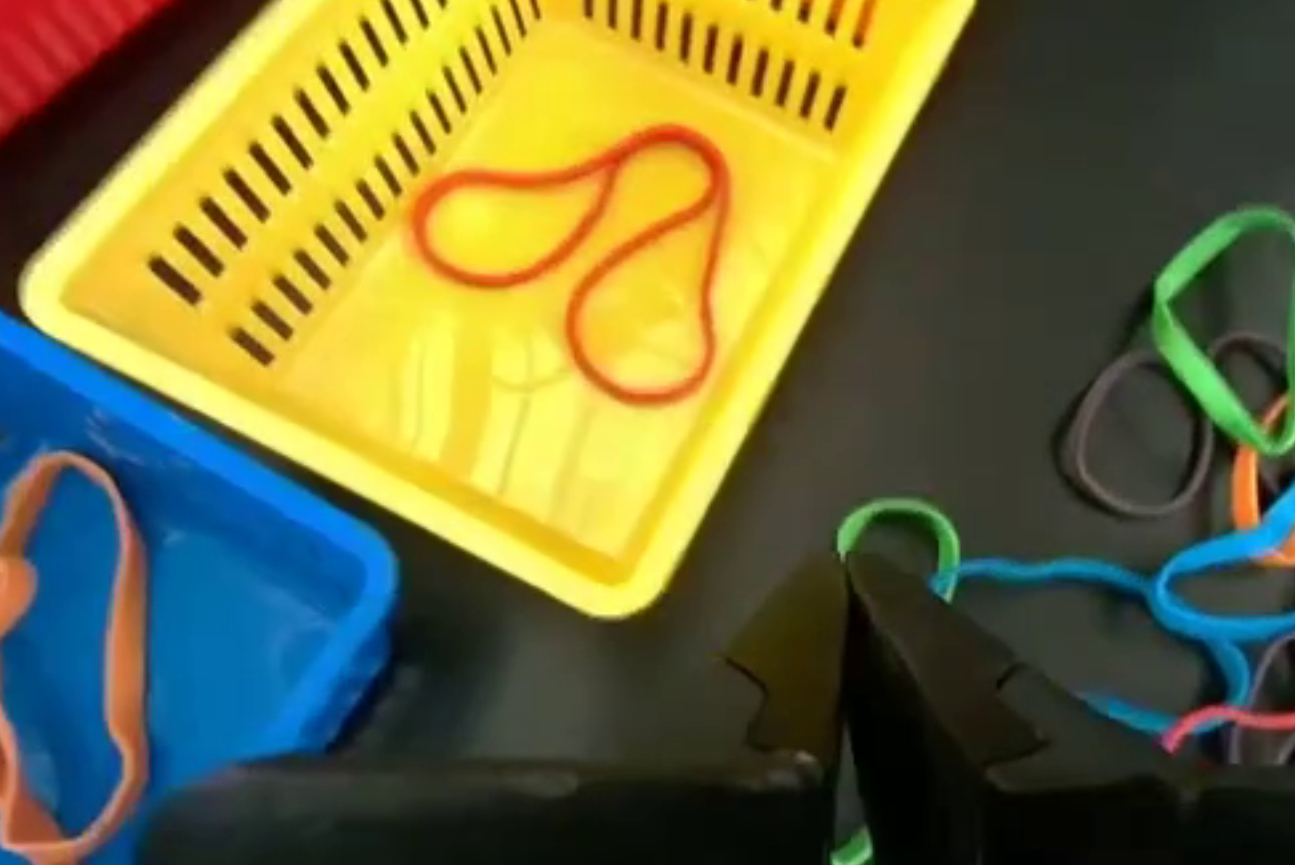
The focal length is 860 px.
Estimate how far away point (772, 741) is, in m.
0.061
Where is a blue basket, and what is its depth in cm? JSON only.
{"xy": [224, 669], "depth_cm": 17.0}
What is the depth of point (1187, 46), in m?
0.257
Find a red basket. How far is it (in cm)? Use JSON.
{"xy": [11, 19], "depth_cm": 18.4}
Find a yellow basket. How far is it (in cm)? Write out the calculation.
Position in the image: (230, 275)
Edge pixels: (261, 19), (808, 309)
Size in pixels = √((808 - 261)² + (309 - 19)²) = 619 px
Physical size ≈ 11.3 cm
Depth = focal length · physical size / size in pixels = 860 · 11.3 / 619 = 15.7 cm
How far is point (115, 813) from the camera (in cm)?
15.5
